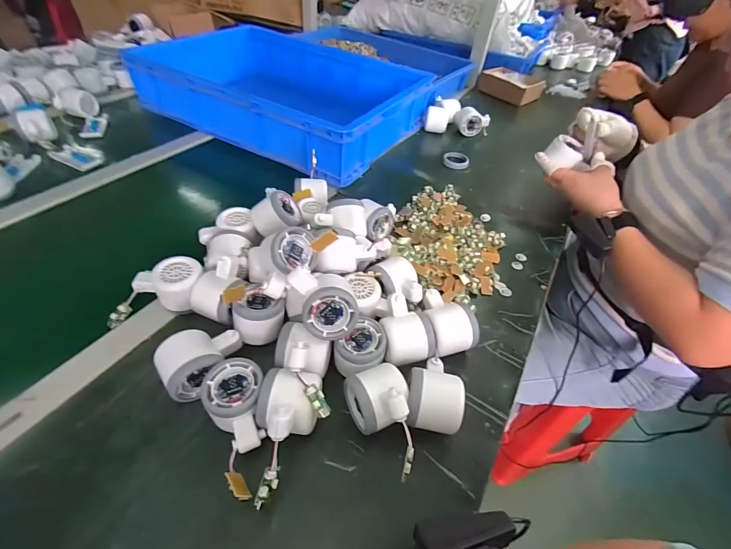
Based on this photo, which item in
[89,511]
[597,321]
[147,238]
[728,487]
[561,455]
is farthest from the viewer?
[728,487]

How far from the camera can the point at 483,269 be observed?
52.8 centimetres

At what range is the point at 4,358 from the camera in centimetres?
52.3

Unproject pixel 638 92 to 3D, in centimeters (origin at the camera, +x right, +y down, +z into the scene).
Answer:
(83.7, -55.8, 105.1)

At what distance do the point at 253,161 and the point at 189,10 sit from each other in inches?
26.44

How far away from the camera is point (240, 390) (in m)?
0.34

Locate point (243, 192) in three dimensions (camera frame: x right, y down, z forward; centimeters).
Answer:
(-30.8, -20.6, 86.7)

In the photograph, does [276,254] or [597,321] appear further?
[597,321]

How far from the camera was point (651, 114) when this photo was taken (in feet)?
3.31

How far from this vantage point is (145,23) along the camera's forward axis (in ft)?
3.46

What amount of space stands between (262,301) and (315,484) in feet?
0.66

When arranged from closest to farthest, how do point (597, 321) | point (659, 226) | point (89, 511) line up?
point (89, 511), point (659, 226), point (597, 321)

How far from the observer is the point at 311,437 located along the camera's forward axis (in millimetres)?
355

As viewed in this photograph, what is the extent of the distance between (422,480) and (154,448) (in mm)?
265

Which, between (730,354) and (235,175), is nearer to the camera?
(730,354)

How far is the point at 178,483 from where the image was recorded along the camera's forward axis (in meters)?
0.32

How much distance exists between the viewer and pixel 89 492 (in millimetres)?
308

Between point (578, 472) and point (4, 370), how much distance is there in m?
1.32

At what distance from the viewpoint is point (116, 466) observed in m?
0.32

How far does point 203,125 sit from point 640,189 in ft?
2.73

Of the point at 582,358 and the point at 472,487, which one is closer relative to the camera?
the point at 472,487

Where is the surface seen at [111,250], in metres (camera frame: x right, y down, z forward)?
(-0.520, -0.050, 0.703)

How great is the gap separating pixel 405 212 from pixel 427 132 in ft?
1.19
